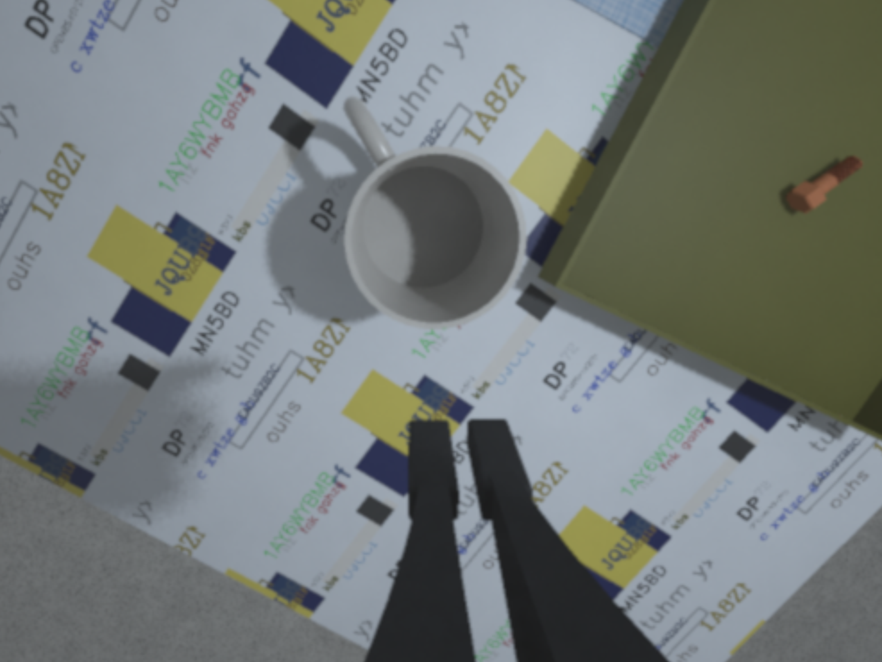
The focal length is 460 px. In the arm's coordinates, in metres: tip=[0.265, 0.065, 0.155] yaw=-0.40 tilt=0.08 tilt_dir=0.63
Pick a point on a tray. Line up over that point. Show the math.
Tray: at (779, 110)
Spot straight below the gripper: (416, 283)
Offset right in the image ≈ 0.217 m
Offset up in the image ≈ 0.100 m
Image right, in the arm's axes = (cos(yaw), sin(yaw)) = (cos(-0.40), sin(-0.40)) = (0.921, -0.389)
Image up, in the arm's axes = (-sin(yaw), cos(yaw)) = (0.389, 0.921)
Move = offset right × image right + offset up × image up = 0.217 × (0.921, -0.389) + 0.100 × (0.389, 0.921) = (0.239, 0.008) m
New position = tip + move = (0.265, 0.065) + (0.239, 0.008) = (0.504, 0.073) m
Length of the move = √(0.239² + 0.008²) = 0.239 m
Already lined up (within 0.02 m)? 0.239 ≥ 0.02, so no
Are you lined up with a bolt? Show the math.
Bolt: at (816, 188)
Spot straight below the gripper: (416, 283)
Offset right in the image ≈ 0.234 m
Offset up in the image ≈ 0.055 m
Image right, in the arm's axes = (cos(yaw), sin(yaw)) = (cos(-0.40), sin(-0.40)) = (0.921, -0.389)
Image up, in the arm's axes = (-sin(yaw), cos(yaw)) = (0.389, 0.921)
Move = offset right × image right + offset up × image up = 0.234 × (0.921, -0.389) + 0.055 × (0.389, 0.921) = (0.237, -0.040) m
New position = tip + move = (0.265, 0.065) + (0.237, -0.040) = (0.502, 0.025) m
Length of the move = √(0.237² + (-0.040)²) = 0.240 m
Lined up (within 0.02 m)? 0.240 ≥ 0.02, so no
